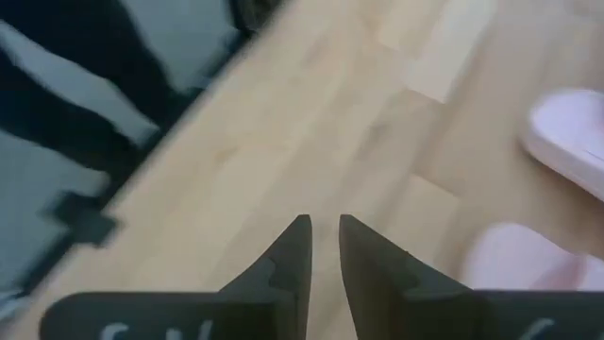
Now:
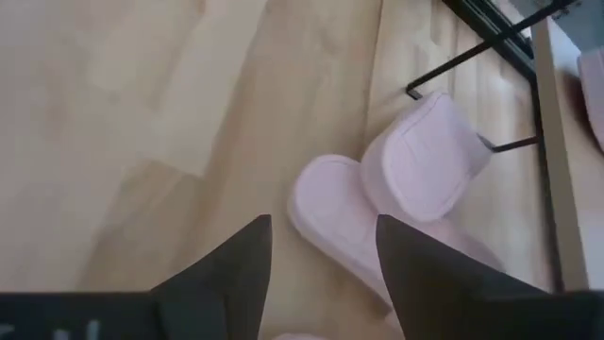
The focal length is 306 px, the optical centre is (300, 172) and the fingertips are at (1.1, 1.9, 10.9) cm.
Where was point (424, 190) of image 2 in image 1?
out of view
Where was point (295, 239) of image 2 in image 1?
[524, 161]
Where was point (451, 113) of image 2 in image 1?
out of view
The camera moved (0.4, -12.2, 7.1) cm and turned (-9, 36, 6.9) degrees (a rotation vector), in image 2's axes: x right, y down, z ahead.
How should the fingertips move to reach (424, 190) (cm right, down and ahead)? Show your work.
Match in image 1: out of view, so can't triangulate
Estimated depth ≈ 22.0 cm
Right of the camera = (x - centre x) · depth / focal length = (424 - 300) · 22.0 / 306 = 8.9 cm
Down from the camera = (y - centre y) · depth / focal length = (190 - 172) · 22.0 / 306 = 1.3 cm
Offset = (right, down, depth) - fingertips = (8.9, 1.3, 22.0) - (1.1, 1.9, 10.9) = (7.8, -0.6, 11.1) cm
Between the fingers? no
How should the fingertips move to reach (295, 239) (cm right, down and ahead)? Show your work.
Match in image 1: (524, 161)
Lens distortion: small
With the camera's turn undone = (524, 161) rotated by (9, -36, -6.9) degrees = (298, 106)
Disparity in y = 106 - 239 = -133 px
Pixels from centre = 106 - 172 = -66 px
Depth = (focal length · move down - pixels from centre · move ahead) / disparity = (306 · (-12.2) - (-66) · 7.1) / (-133) = (-3733.2 - (-468.6)) / (-133) = -3264.6 / (-133) = 24.5 cm
Right of the camera = (x - centre x) · depth / focal length = (295 - 300) · 24.5 / 306 = -0.4 cm
Down from the camera = (y - centre y) · depth / focal length = (239 - 172) · 24.5 / 306 = 5.4 cm
Offset = (right, down, depth) - fingertips = (-0.4, 5.4, 24.5) - (1.1, 1.9, 10.9) = (-1.5, 3.5, 13.6) cm
Between the fingers? no
